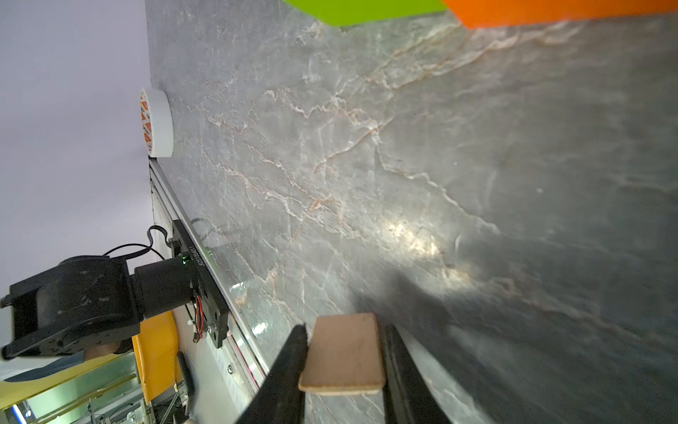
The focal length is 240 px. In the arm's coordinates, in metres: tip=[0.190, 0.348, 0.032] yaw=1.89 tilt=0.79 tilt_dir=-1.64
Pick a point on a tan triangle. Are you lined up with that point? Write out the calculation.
Tan triangle: pixel (343, 354)
Where the gripper would land, going straight down: (341, 341)
Offset right in the picture ≈ 0.009 m
Offset up in the picture ≈ 0.005 m, ignoring height (the point only appears below the landing spot because of the viewpoint)
Picture right, in the arm's axes = (cos(yaw), sin(yaw)) = (cos(1.89), sin(1.89)) = (-0.314, 0.949)
Picture up, in the arm's axes = (-sin(yaw), cos(yaw)) = (-0.949, -0.314)
Move = offset right * picture right + offset up * picture up = 0.009 * (-0.314, 0.949) + 0.005 * (-0.949, -0.314) = (-0.008, 0.007) m
Goal = tip + move = (0.190, 0.348) + (-0.008, 0.007) = (0.182, 0.355) m
Length of the move = sqrt((-0.008)^2 + 0.007^2) = 0.011 m
Lined up (within 0.02 m)? 0.011 < 0.02, so yes
